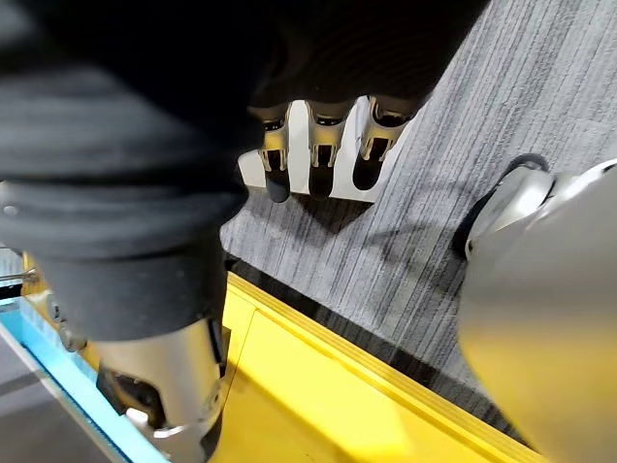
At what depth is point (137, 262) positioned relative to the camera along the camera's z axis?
5.0 centimetres

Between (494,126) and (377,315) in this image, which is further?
(377,315)

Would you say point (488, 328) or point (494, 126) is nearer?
point (488, 328)

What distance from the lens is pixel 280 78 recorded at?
63mm

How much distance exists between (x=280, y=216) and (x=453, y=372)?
46.3 cm

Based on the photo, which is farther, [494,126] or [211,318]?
[494,126]

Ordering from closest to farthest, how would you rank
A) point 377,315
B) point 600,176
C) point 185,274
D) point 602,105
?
point 185,274
point 600,176
point 602,105
point 377,315

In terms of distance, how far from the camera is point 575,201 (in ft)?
0.355

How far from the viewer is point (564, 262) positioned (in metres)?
0.098

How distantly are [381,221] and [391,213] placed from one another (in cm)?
2.4

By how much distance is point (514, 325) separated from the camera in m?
0.108

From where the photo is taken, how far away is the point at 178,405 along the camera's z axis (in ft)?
0.215

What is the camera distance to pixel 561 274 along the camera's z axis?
0.098 m

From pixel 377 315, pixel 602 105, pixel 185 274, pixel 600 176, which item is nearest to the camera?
pixel 185 274

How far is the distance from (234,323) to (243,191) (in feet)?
1.664

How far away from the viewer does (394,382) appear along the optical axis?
41.7cm

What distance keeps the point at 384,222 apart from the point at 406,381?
27.6cm

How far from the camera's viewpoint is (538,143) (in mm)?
456

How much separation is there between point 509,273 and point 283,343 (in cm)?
41.4

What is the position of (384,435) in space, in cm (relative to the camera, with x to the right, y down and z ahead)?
(10.9, 29.3, 40.9)

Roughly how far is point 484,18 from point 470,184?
258 millimetres

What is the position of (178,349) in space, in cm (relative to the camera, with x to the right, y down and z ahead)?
(-2.7, 2.5, 5.9)

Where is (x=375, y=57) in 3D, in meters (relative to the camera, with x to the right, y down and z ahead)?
(0.015, -0.038, 0.065)
